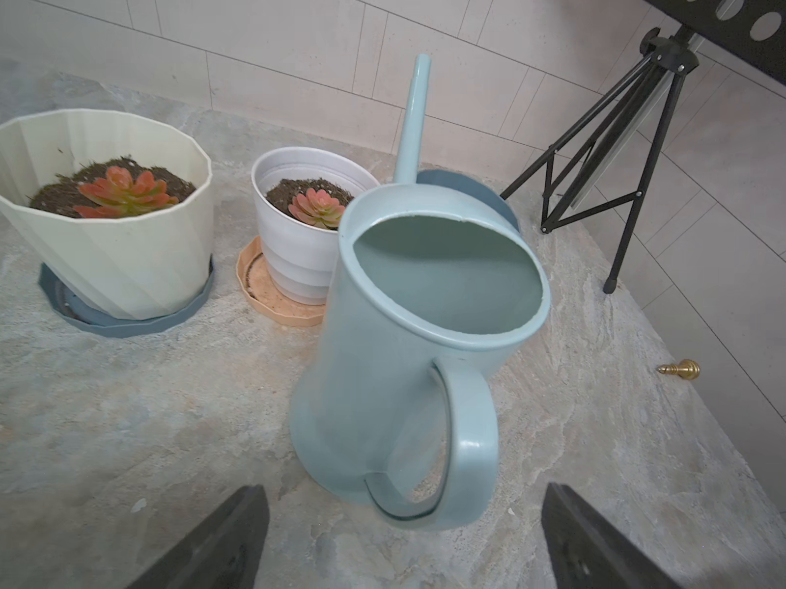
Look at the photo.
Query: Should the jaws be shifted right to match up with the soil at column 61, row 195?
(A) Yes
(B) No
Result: B
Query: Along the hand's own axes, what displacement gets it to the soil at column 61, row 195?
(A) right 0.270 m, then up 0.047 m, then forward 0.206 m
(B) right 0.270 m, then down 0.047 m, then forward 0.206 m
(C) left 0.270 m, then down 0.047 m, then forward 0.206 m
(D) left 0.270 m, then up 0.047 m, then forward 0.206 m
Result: D
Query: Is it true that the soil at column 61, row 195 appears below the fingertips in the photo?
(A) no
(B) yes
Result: A
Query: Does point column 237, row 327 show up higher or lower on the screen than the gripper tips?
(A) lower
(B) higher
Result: B
